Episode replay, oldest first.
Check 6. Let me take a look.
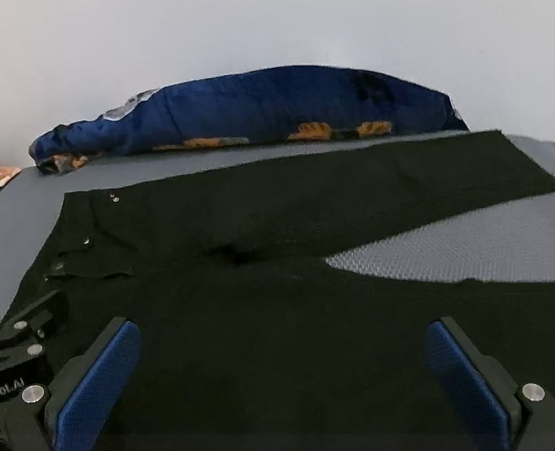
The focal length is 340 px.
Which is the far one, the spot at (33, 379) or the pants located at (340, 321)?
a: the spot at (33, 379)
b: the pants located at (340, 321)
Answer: b: the pants located at (340, 321)
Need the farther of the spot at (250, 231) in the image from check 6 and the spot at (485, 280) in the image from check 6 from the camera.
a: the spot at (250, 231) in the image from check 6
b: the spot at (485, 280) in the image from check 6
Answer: a: the spot at (250, 231) in the image from check 6
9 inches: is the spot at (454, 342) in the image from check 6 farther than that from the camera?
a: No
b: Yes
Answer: a: No
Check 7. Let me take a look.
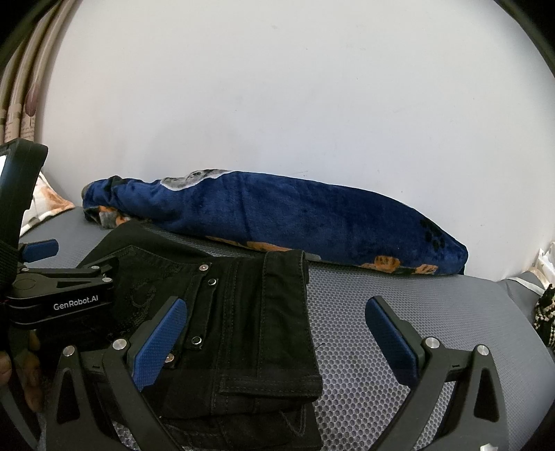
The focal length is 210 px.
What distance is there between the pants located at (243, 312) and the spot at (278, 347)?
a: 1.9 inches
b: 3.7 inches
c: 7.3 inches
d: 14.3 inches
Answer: a: 1.9 inches
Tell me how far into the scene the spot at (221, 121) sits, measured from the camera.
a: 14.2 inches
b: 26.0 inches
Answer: a: 14.2 inches
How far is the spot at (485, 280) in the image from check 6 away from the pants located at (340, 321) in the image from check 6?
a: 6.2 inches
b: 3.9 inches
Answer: a: 6.2 inches
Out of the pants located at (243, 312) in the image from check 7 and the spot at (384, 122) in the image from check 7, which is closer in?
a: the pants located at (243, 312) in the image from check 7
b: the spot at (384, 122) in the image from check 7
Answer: a: the pants located at (243, 312) in the image from check 7
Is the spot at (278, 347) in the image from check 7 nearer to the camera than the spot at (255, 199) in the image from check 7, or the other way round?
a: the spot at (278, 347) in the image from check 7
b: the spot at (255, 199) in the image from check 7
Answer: a: the spot at (278, 347) in the image from check 7
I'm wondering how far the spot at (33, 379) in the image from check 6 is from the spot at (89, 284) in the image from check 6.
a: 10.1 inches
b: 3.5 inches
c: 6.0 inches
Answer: a: 10.1 inches
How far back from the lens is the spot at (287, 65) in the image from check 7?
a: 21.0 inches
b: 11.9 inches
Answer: b: 11.9 inches
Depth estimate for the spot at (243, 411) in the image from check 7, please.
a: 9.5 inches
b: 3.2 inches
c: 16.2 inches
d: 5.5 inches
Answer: b: 3.2 inches
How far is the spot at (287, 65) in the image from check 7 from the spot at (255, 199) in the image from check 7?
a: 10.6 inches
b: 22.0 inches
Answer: a: 10.6 inches
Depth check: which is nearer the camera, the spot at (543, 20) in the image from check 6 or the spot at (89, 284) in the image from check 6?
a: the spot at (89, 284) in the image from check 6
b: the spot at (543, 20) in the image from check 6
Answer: a: the spot at (89, 284) in the image from check 6
